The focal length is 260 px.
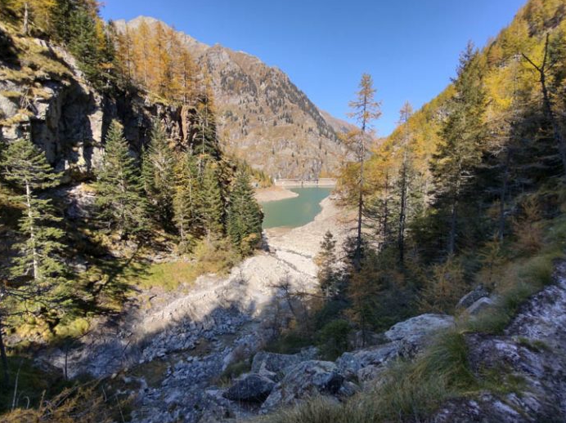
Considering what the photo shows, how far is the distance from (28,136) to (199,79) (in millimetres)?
31205

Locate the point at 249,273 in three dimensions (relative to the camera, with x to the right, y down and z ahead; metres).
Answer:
(-3.74, 7.08, 29.50)

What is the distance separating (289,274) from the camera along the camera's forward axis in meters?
31.1

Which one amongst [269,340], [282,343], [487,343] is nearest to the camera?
[487,343]

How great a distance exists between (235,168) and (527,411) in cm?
5279

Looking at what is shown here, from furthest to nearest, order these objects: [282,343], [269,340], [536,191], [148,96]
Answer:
[148,96]
[536,191]
[269,340]
[282,343]

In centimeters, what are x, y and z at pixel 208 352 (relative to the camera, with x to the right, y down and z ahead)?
(-563, 1062, 1955)

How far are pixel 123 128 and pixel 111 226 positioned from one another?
13.8 m

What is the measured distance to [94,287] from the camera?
839 inches

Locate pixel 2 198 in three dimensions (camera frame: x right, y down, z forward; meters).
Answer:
(-18.56, -0.87, 17.41)

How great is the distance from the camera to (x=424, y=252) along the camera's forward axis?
22.9 m

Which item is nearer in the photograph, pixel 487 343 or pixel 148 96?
pixel 487 343

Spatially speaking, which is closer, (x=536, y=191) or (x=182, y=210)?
(x=536, y=191)

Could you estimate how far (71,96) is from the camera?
27089mm

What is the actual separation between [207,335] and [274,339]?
7613 millimetres

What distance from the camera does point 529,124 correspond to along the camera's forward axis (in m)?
14.5

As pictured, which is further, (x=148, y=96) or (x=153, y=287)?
(x=148, y=96)

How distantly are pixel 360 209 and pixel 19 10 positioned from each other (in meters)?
40.7

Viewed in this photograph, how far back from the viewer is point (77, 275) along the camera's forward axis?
68.6 feet

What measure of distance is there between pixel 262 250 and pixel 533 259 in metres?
30.8

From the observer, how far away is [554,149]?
2272 centimetres

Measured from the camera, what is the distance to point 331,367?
6017mm

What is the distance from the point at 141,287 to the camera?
23.5 meters
